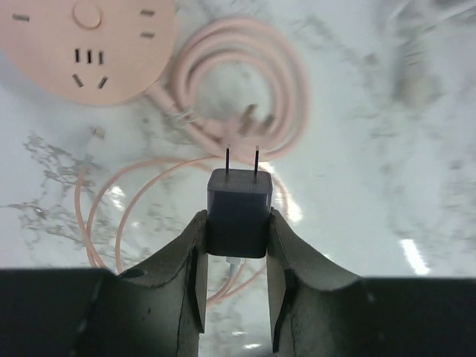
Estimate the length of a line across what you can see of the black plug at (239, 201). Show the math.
Physical size ≈ 2.7 cm
Edge pixels: (208, 201), (271, 203)
Size in pixels = √((271 - 208)² + (203 - 201)²) = 63 px
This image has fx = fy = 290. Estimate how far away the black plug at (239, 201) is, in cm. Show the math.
Distance = focal length · physical size / size in pixels = 290 · 2.7 / 63 = 12.4 cm
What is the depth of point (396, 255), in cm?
32.5
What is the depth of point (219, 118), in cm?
23.0
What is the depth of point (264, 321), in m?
0.288
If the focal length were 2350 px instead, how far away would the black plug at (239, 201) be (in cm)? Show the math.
Distance = focal length · physical size / size in pixels = 2350 · 2.7 / 63 = 100.7 cm
